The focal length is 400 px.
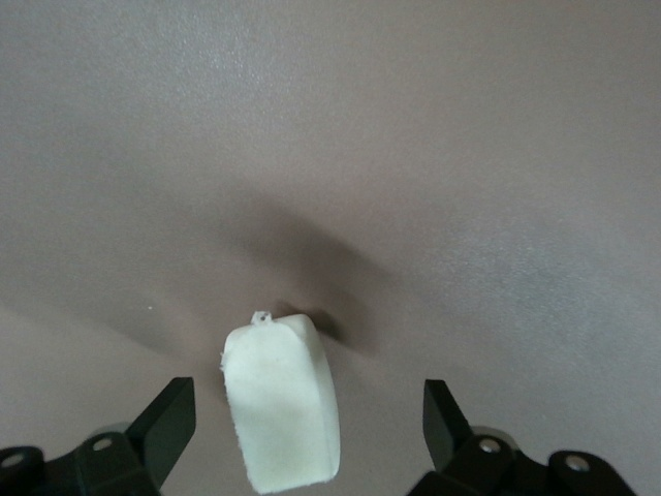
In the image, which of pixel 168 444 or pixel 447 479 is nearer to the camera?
pixel 447 479

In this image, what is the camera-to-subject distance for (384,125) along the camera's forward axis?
15.4 cm

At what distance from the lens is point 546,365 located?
0.588 ft

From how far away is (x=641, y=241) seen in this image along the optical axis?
166mm

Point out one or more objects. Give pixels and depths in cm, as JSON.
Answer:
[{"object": "bun", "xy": [284, 401], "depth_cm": 14.3}]

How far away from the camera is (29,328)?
0.563 ft

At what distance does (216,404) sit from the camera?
0.182 meters

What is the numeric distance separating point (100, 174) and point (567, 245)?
0.192m

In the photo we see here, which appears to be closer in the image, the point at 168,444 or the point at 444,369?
the point at 168,444

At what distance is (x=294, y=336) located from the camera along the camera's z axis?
0.469 feet

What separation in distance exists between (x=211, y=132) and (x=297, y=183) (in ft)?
0.126

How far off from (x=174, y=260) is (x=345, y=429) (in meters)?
0.108

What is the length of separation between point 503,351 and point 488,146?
0.090 m

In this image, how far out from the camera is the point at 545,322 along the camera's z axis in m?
0.174

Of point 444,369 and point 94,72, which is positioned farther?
point 444,369

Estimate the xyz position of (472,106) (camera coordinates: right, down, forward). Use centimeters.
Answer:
(5.3, -5.6, 15.3)

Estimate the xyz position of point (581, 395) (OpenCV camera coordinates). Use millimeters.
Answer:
(115, 66, 183)

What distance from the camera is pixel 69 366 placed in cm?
17.6
